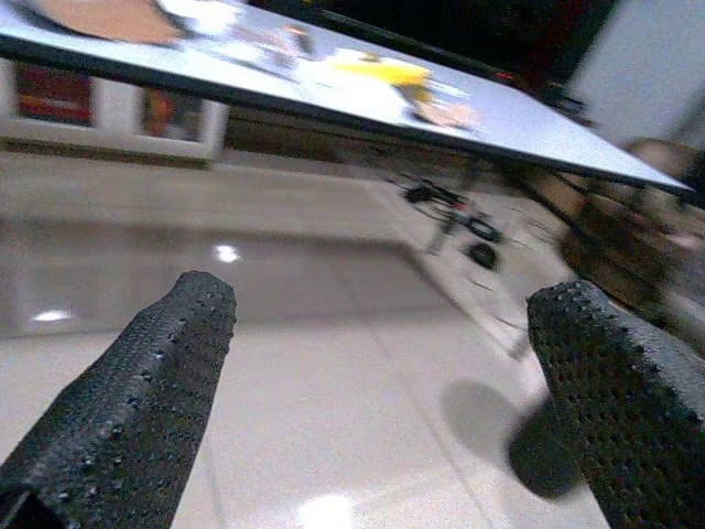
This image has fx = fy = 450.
**Question:** How much more distant from the viewpoint is the spot at pixel [541, 486] than the spot at pixel [141, 379]? Use centimeters.
**Answer:** about 97.4 cm

**Question:** How much more distant from the viewpoint is the spot at pixel [291, 45] than the spot at pixel [169, 301]? Use centimeters.
**Answer:** about 57.5 cm

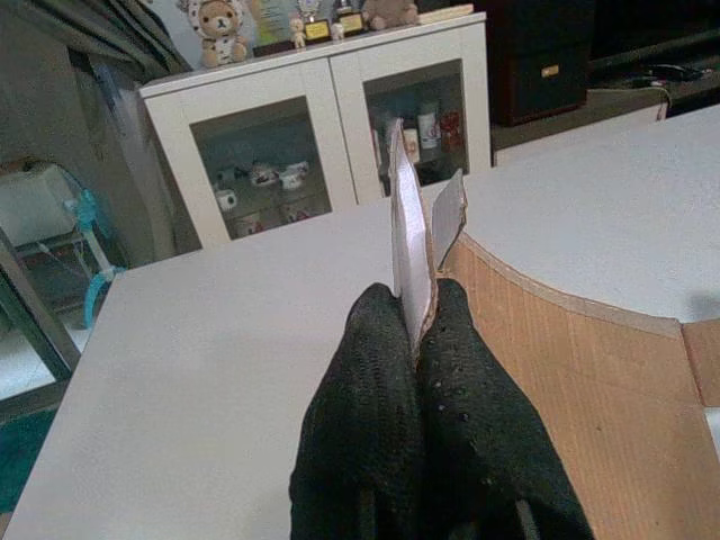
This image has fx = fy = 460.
**Question:** How much more distant from the viewpoint is the spot at pixel [171, 345] than the spot at pixel [366, 372]? Use centimeters.
**Answer:** about 35.7 cm

